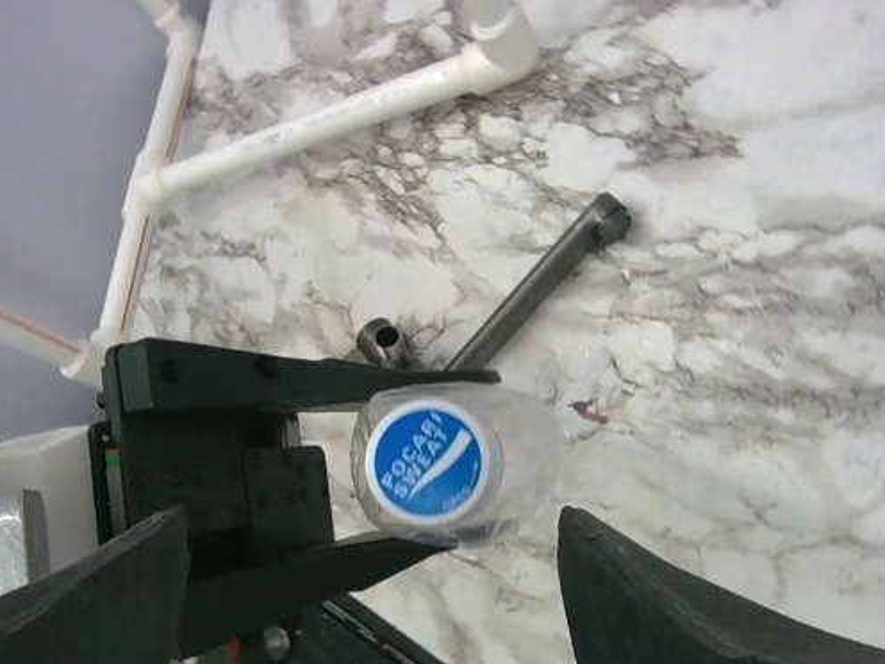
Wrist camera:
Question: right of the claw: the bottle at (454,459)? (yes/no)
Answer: yes

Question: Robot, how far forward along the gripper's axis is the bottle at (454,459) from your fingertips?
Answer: About 13 mm along the axis.

